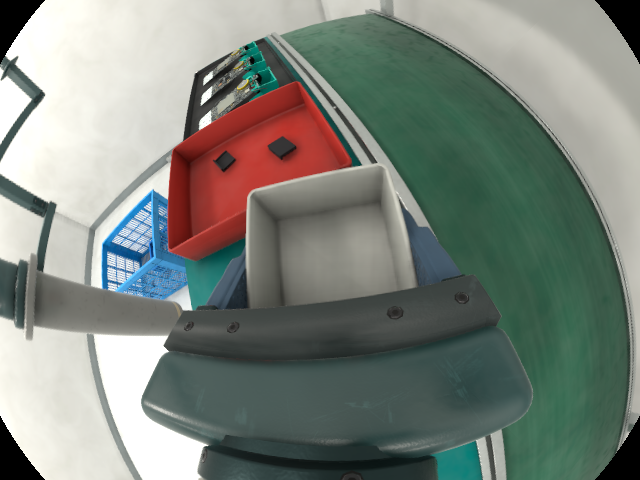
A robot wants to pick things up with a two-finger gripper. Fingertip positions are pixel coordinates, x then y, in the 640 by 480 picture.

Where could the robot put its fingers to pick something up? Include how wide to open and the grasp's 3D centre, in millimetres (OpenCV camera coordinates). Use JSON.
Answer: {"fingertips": [[267, 160], [297, 137]], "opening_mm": 48, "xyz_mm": [-46, -112, 252]}

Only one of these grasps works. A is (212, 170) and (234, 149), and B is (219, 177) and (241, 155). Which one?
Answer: A

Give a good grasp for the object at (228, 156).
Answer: [[212, 174], [237, 150]]

